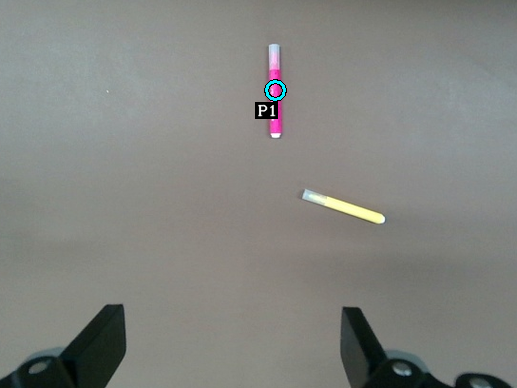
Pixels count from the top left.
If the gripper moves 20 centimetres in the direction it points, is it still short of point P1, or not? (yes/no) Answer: Yes
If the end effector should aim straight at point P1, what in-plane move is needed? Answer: Go 3.4 centimetres right and 14.8 centimetres up.
